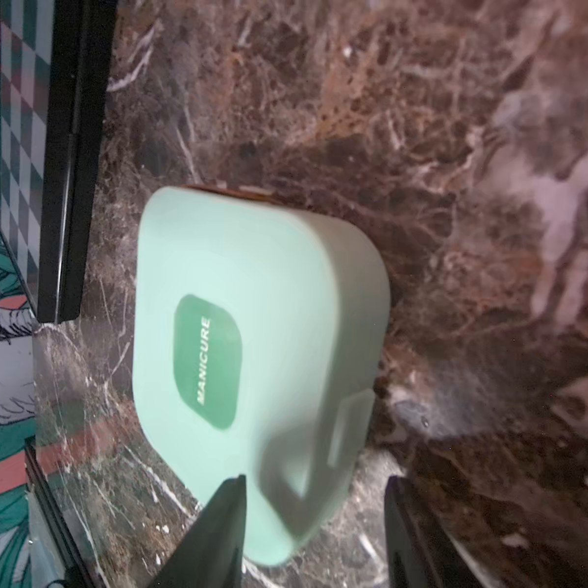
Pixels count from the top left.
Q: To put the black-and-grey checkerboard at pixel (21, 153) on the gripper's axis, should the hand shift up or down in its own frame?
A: up
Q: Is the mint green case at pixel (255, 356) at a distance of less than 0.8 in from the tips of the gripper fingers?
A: no
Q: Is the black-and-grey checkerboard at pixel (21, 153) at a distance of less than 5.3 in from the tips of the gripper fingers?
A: no
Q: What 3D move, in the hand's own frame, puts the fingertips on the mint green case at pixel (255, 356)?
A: left 0.7 in; up 1.3 in; forward 0.6 in
